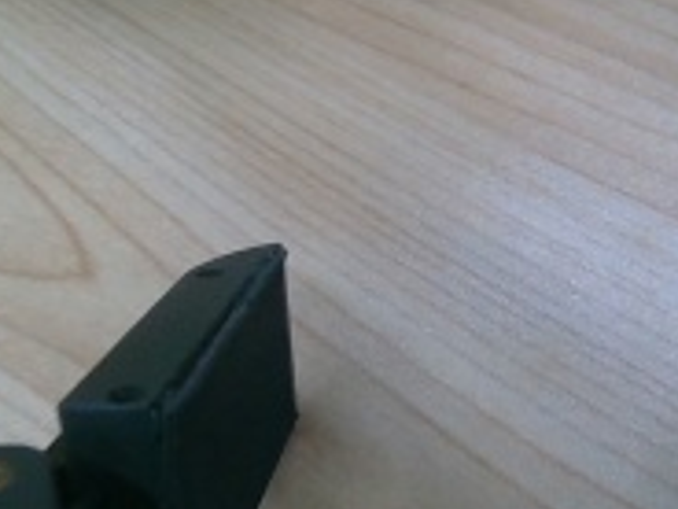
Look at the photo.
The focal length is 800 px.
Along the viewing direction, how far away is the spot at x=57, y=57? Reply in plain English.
The spot at x=57, y=57 sits 0.146 m from the camera.

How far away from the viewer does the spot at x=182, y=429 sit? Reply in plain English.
From the lens, the spot at x=182, y=429 is about 0.067 m away.

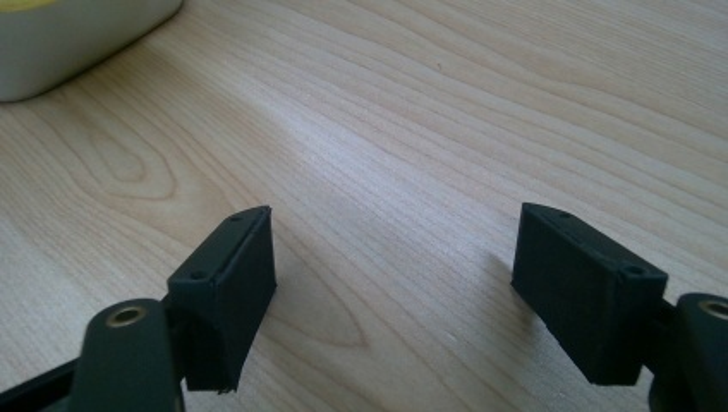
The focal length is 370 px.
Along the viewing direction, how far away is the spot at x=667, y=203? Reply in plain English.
The spot at x=667, y=203 sits 0.120 m from the camera.

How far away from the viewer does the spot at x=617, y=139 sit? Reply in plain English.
From the lens, the spot at x=617, y=139 is about 0.133 m away.

